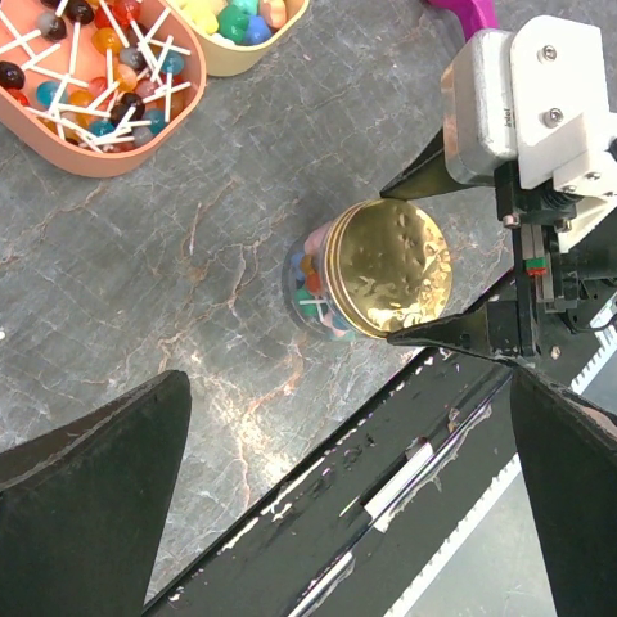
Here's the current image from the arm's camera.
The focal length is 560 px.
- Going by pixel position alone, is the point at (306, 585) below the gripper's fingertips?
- Yes
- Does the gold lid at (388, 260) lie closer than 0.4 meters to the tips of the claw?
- Yes
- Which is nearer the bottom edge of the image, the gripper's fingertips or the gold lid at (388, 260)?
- The gripper's fingertips
